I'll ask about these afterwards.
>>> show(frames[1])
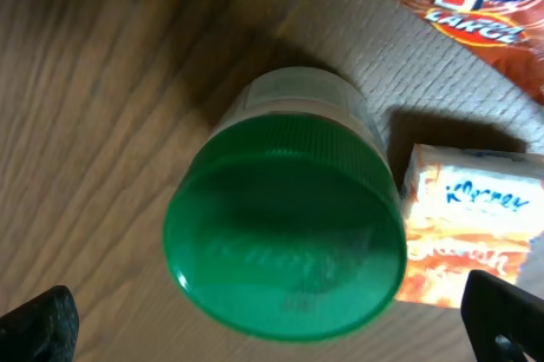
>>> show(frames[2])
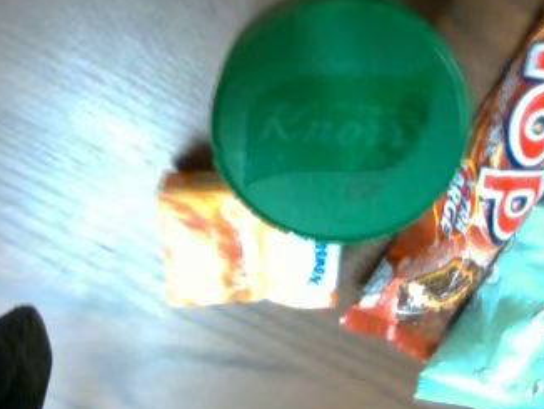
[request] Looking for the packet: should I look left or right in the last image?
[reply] right
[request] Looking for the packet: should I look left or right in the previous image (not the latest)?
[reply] right
